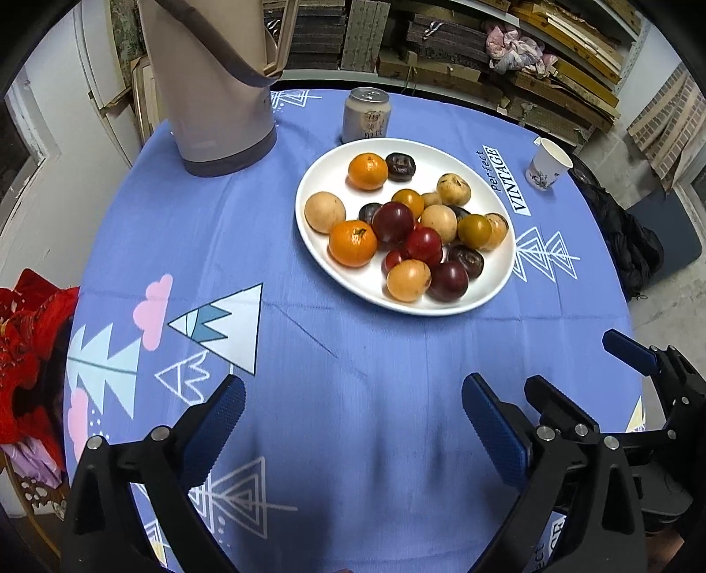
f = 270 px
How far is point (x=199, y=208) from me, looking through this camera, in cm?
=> 30.0 centimeters.
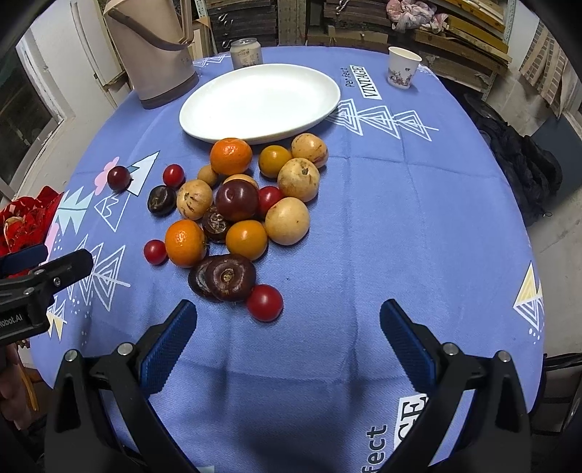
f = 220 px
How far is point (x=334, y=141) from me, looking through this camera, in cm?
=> 28.2 centimeters.
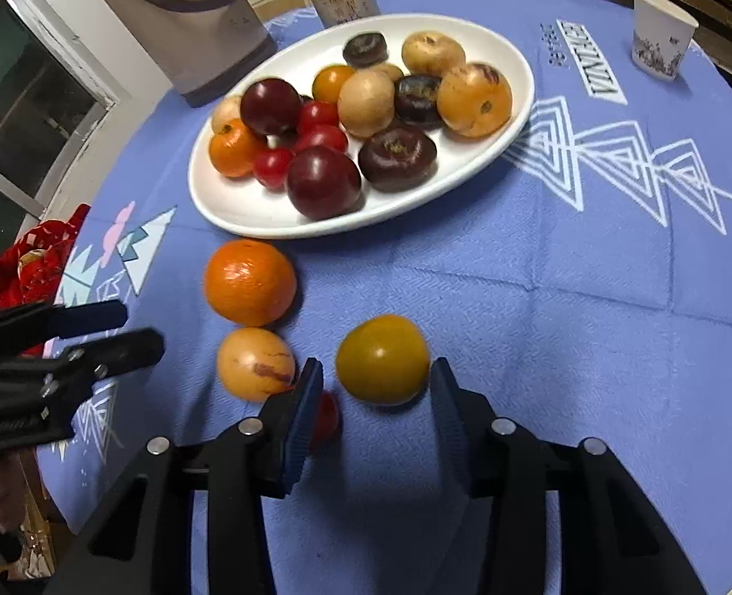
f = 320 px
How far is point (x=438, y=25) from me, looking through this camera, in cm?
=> 19.5 centimeters.
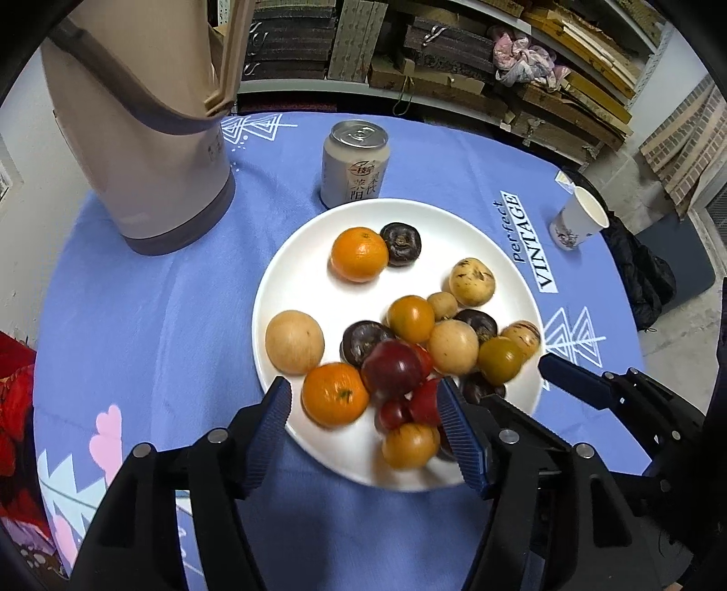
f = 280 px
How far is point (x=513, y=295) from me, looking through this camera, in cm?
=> 26.0 centimeters.
